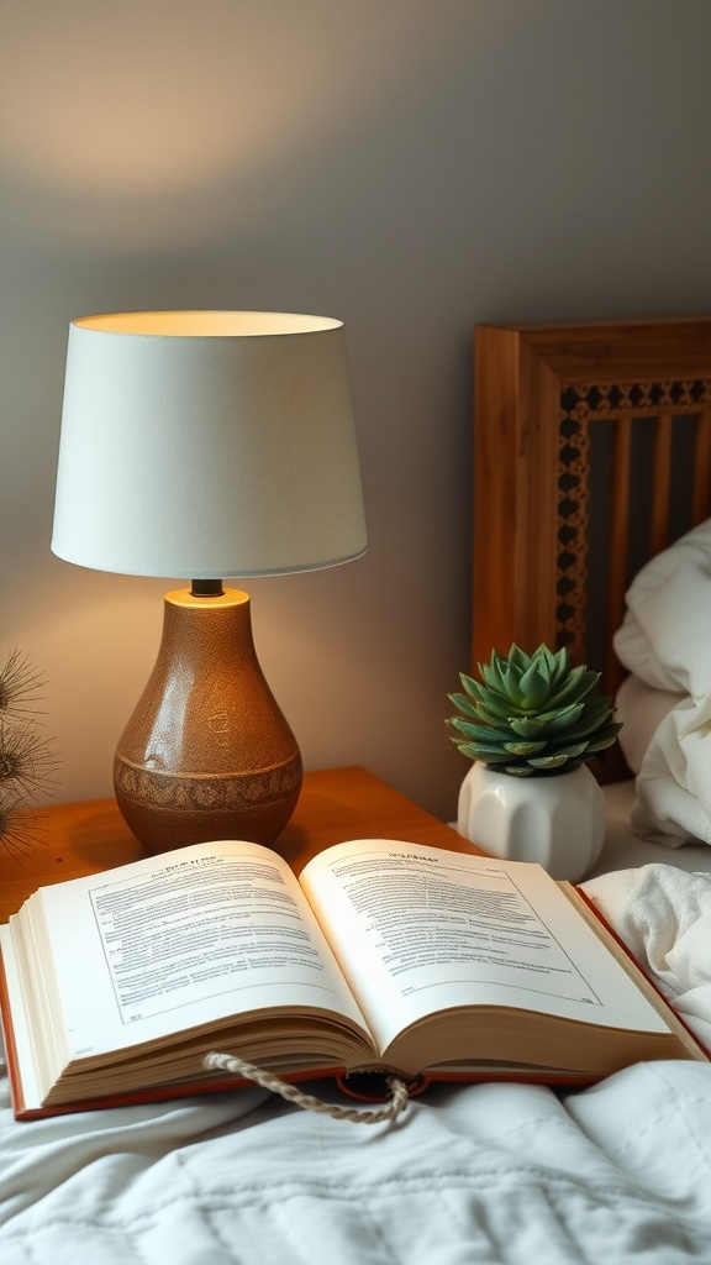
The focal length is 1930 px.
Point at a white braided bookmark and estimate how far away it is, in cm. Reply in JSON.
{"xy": [309, 1098], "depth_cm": 113.8}
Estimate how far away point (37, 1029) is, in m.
1.19
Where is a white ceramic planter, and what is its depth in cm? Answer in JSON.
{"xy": [536, 819], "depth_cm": 145.3}
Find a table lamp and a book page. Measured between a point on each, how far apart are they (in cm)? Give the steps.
Table lamp: pixel (207, 513), depth ≈ 130.9 cm
Book page: pixel (462, 939), depth ≈ 124.4 cm
Gap in the image plane ≈ 32.6 cm
Depth gap = 130.9 - 124.4 = 6.5 cm
Straight-line distance = √(gap in the image plane² + depth gap²) = √(32.6² + 6.5²) = 33.2 cm
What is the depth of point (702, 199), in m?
1.71
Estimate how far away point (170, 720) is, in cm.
141.4
